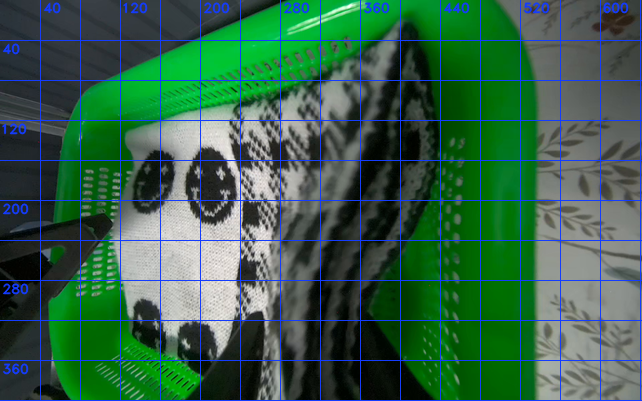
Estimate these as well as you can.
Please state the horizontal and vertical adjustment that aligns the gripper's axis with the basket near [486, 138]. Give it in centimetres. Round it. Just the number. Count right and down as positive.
[6, -7]

